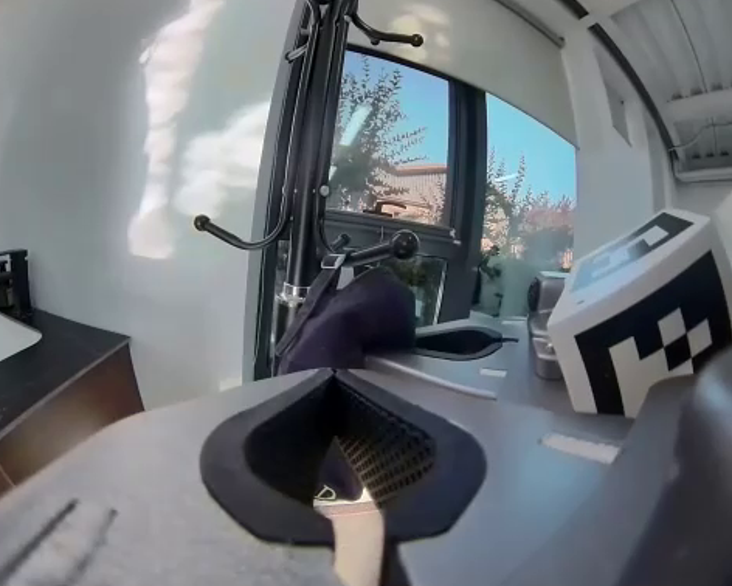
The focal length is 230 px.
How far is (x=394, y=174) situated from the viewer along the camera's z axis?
2.649 ft

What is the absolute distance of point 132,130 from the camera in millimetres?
284

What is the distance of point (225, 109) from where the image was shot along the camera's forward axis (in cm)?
34.7

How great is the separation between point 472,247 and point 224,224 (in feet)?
2.78

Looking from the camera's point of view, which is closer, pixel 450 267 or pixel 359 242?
pixel 359 242

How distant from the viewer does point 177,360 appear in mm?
443

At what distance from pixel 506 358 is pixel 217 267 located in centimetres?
49.8

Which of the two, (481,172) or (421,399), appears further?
(481,172)

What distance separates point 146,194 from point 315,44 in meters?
0.45

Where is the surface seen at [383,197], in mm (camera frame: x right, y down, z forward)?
(72, -347, 815)

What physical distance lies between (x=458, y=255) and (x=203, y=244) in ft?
2.82

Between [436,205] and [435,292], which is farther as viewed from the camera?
[435,292]

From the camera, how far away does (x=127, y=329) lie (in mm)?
387

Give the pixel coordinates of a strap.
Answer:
[328,273]

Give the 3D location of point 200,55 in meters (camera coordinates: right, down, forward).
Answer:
(-0.362, -0.540, 0.284)

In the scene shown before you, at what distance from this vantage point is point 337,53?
7.52 inches

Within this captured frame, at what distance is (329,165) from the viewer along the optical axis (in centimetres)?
22.1

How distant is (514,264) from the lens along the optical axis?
1.14 m
